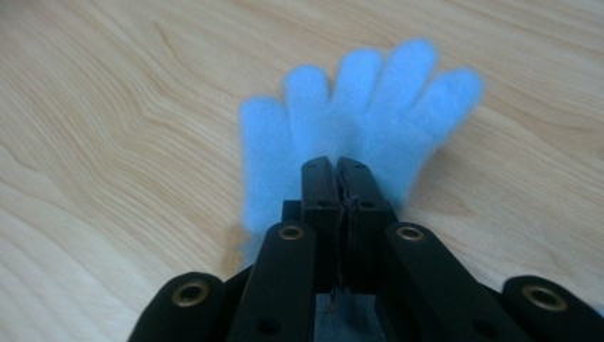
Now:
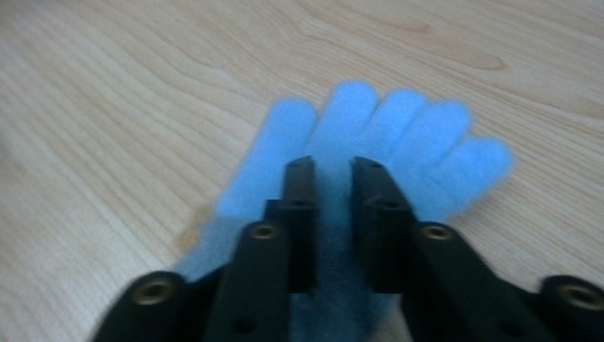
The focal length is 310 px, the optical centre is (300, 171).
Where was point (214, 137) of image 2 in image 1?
[17, 266]
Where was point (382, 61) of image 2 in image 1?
[221, 150]
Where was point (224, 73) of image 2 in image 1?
[48, 178]
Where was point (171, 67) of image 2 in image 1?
out of view
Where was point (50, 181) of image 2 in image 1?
out of view
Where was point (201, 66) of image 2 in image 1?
[26, 169]
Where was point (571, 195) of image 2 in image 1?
hidden
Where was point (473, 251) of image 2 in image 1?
on the gripper
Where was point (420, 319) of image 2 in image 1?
on the gripper
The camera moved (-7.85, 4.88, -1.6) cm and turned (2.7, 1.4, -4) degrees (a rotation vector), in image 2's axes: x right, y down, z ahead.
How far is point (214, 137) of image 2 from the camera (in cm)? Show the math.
Same point in image 1: (17, 266)
Lens distortion: small
Without the rotation = (17, 266) rotated by (-2.7, -1.4, 4) degrees = (-8, 264)
Parallax in x = -8 - 214 = -222 px
Pixels from centre = -8 - 300 = -308 px
Depth = (focal length * move right - pixels from centre * move ahead) / parallax = (310 * (-7.85) - (-308) * (-1.6)) / (-222) = (-2433.5 - 492.8) / (-222) = -2926.3 / (-222) = 13.2 cm
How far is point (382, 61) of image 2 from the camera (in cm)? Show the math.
Same point in image 1: (221, 150)
Lens distortion: small
Without the rotation = (221, 150) rotated by (-2.7, -1.4, 4) degrees = (214, 159)
Parallax in x = 214 - 382 = -168 px
Pixels from centre = 214 - 300 = -86 px
Depth = (focal length * move right - pixels from centre * move ahead) / parallax = (310 * (-7.85) - (-86) * (-1.6)) / (-168) = (-2433.5 - 137.6) / (-168) = -2571.1 / (-168) = 15.3 cm
